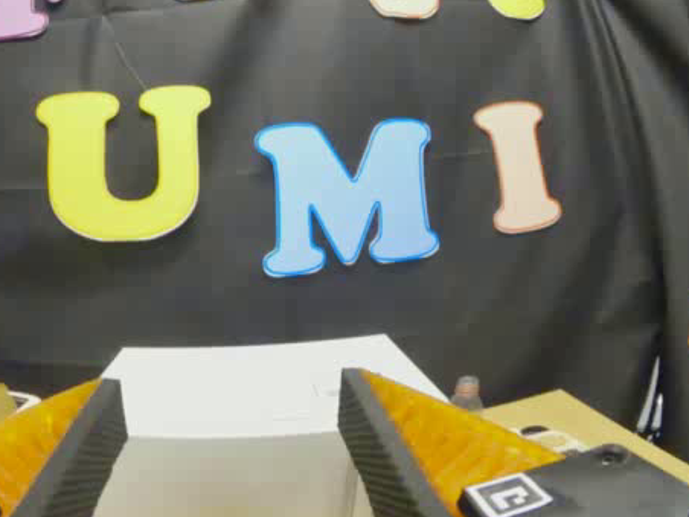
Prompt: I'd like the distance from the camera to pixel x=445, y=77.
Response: Somewhere near 1.000 metres.

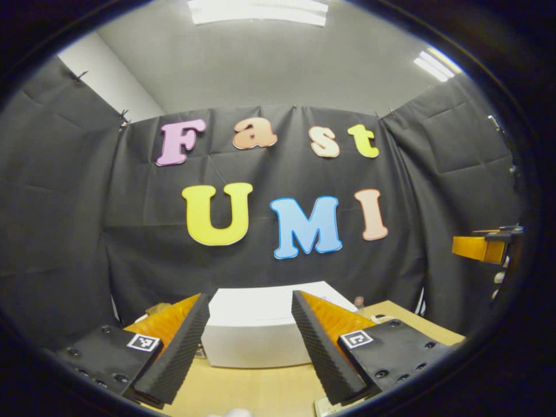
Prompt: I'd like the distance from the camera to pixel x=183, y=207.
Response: Somewhere near 0.809 metres.

